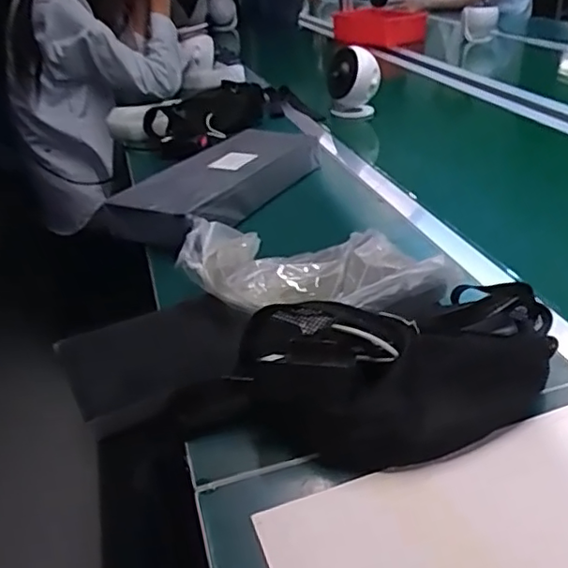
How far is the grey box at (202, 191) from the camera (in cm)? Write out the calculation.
Endpoints: (112, 236), (312, 140)
True size: about 32.2 cm
Size in the image = sqrt((312 - 112)^2 + (236 - 140)^2) = 222 px
Focal length: about 610 px
Depth = focal length * true size / size in the image = 610 * 32.2 / 222 = 88.5 cm
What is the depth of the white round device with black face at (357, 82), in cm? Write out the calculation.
Endpoints: (354, 45), (354, 119)
True size: about 15.3 cm
Size in the image = 119 - 45 = 74 px
Depth = focal length * true size / size in the image = 610 * 15.3 / 74 = 126.1 cm
